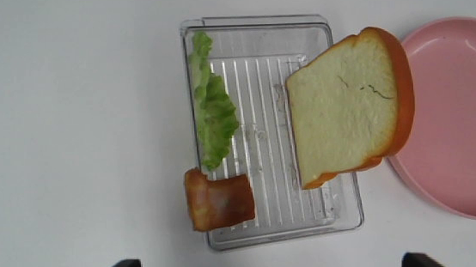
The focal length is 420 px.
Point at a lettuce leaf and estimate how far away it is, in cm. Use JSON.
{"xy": [216, 122], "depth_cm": 38.9}
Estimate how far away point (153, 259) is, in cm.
36.2
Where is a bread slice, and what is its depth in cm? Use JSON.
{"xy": [352, 98], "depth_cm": 32.7}
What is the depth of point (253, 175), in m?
0.395
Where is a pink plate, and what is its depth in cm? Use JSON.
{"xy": [472, 156], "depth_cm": 44.4}
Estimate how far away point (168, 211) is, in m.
0.372
